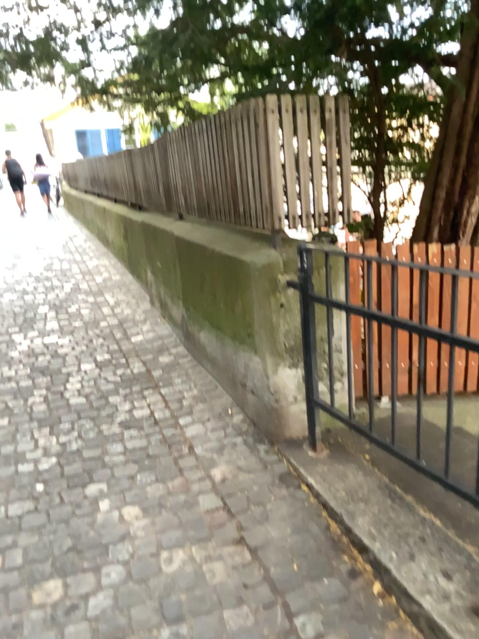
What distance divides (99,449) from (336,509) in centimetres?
122

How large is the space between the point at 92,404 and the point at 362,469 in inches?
63.6

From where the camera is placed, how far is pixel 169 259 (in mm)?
3922

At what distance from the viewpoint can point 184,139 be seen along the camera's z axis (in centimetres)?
347

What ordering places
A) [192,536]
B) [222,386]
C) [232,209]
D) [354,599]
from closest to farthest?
[354,599] < [192,536] < [232,209] < [222,386]

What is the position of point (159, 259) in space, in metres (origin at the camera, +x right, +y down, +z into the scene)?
(-0.66, -0.47, 4.31)

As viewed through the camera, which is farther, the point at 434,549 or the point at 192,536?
the point at 192,536

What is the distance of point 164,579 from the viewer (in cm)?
182

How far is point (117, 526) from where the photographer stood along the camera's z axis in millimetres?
2086

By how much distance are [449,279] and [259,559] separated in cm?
163

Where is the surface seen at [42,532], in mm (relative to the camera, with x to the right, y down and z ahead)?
(-775, 837, 2068)

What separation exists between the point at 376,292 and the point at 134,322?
2.71 metres

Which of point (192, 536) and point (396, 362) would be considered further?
point (396, 362)

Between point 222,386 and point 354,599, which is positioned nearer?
point 354,599

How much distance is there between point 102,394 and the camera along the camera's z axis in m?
3.23

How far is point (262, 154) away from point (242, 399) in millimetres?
1289

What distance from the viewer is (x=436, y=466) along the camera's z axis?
7.09ft

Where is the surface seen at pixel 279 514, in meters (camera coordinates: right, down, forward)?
(0.16, 0.79, 2.12)

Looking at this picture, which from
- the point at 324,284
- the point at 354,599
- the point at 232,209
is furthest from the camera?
the point at 232,209

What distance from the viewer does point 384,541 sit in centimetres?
185

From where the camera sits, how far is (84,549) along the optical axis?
1972mm

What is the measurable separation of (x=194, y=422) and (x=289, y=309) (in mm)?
841

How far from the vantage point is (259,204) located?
250 centimetres
